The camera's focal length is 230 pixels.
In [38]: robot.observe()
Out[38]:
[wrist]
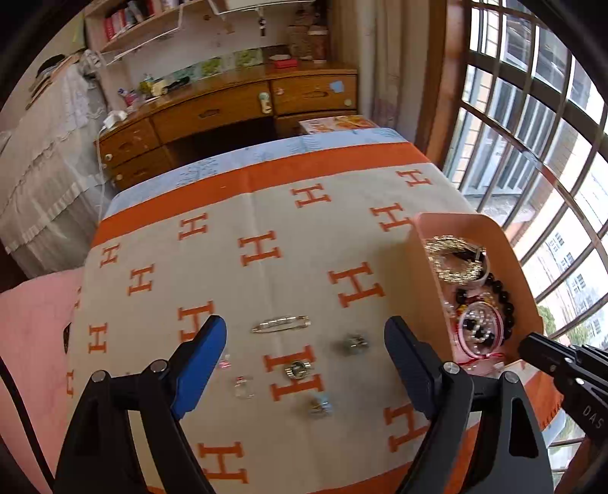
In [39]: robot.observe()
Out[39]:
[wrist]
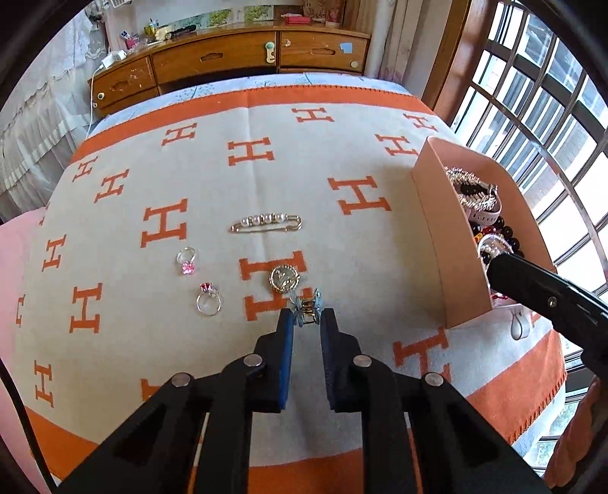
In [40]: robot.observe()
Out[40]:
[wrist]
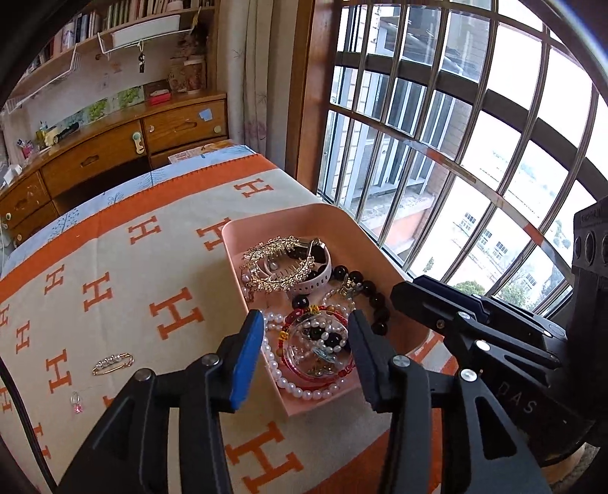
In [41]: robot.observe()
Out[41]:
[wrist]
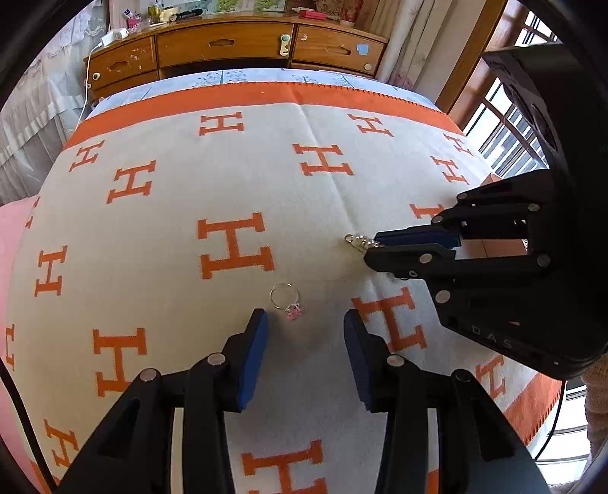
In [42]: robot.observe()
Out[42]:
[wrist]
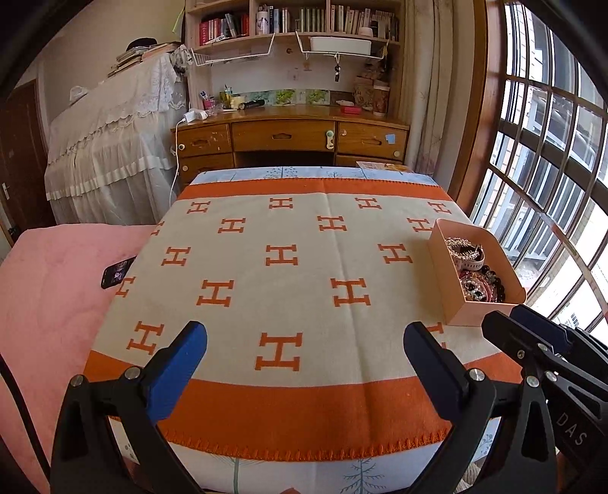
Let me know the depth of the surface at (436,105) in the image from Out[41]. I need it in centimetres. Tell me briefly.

Roughly 59.9 centimetres from the viewpoint.

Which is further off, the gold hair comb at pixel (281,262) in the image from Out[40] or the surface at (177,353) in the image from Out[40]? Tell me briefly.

That would be the gold hair comb at pixel (281,262) in the image from Out[40].

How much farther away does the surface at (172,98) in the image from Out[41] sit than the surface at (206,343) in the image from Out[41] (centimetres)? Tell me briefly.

Something like 10.6 centimetres.

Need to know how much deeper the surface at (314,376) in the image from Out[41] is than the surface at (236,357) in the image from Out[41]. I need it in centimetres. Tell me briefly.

The surface at (314,376) in the image from Out[41] sits 3.5 centimetres further back.

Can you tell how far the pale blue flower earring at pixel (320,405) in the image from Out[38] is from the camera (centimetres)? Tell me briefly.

Roughly 17.0 centimetres.

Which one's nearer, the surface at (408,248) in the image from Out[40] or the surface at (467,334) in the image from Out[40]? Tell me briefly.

The surface at (467,334) in the image from Out[40], I think.

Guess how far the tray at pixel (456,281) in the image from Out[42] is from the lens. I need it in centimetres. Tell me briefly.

About 24.0 centimetres.

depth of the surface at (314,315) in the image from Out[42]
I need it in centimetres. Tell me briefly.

Roughly 26.4 centimetres.

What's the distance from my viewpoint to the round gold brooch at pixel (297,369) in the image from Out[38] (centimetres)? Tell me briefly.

That's 18.9 centimetres.

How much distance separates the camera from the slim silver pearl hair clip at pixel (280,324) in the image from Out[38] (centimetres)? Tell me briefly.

Roughly 21.7 centimetres from the viewpoint.

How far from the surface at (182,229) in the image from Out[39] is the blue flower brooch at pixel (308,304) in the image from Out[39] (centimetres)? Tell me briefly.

Looks like 11.6 centimetres.

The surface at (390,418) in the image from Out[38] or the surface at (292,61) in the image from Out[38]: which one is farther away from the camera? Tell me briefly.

The farther one is the surface at (292,61) in the image from Out[38].

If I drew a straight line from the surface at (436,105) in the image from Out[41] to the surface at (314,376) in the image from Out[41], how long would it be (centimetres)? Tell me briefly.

Roughly 90.7 centimetres in a straight line.

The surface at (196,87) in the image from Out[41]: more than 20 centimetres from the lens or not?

yes

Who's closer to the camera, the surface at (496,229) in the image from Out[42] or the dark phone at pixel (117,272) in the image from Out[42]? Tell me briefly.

The dark phone at pixel (117,272) in the image from Out[42] is the nearer one.

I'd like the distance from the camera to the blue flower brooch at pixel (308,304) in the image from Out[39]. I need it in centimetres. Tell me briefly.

14.5 centimetres, roughly.

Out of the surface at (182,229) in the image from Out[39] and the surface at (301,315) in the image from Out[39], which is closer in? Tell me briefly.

The surface at (301,315) in the image from Out[39] sits closer.

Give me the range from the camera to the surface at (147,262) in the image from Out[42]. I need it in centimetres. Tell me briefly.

Roughly 32.7 centimetres from the viewpoint.

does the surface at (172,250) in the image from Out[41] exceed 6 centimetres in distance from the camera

yes

